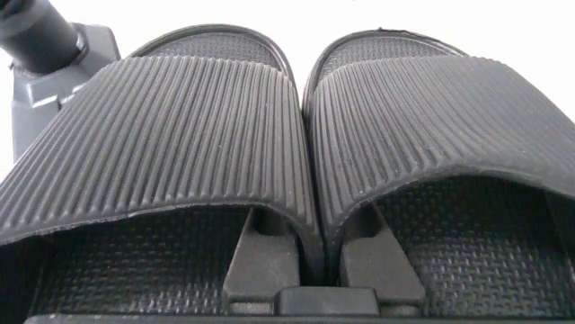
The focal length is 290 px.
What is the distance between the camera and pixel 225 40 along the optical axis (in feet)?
0.502

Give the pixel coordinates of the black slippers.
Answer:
[207,126]
